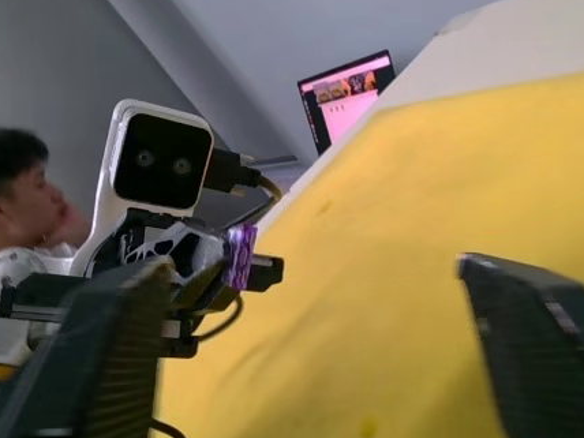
How far is the surface at (137, 242) from the surface at (482, 307) (mm)?
Answer:
183 millimeters
How far is the surface at (321, 223) from the surface at (224, 378) (mm)?
Answer:
201 millimeters
How far is the surface at (487, 268) from the surface at (55, 295) (mm)?
Answer:
170 millimeters
In this image, which is closer: the surface at (321, 223) or the surface at (224, 378)?
Answer:
The surface at (224, 378)
Find the distance between the surface at (254, 408) and the camera. Answer in mm.
Answer:
360 millimeters
Is the surface at (482, 307) nearer than 80 millimeters to the camera or not?
Answer:
Nope
